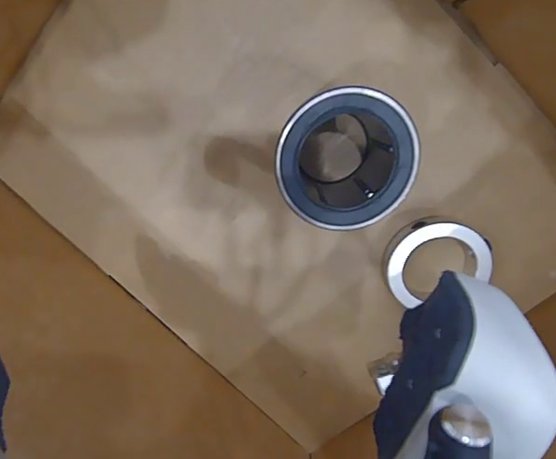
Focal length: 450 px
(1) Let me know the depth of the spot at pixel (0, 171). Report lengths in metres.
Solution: The distance from the camera to the spot at pixel (0, 171) comes out to 0.246 metres.
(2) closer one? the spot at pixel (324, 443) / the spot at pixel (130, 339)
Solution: Between the spot at pixel (324, 443) and the spot at pixel (130, 339), the lens is nearest to the spot at pixel (130, 339).
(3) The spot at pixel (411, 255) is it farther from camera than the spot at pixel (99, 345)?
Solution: yes
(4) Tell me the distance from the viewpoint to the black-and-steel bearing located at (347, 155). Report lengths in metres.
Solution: The black-and-steel bearing located at (347, 155) is at a depth of 0.228 metres.
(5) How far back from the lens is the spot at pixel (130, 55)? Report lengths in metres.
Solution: The camera sees the spot at pixel (130, 55) at a depth of 0.227 metres.
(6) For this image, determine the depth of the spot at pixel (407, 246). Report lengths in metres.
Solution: The spot at pixel (407, 246) sits 0.236 metres from the camera.
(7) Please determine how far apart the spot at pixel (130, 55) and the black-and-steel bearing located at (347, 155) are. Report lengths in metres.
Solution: The black-and-steel bearing located at (347, 155) lies at a distance from the spot at pixel (130, 55) of about 0.121 metres.
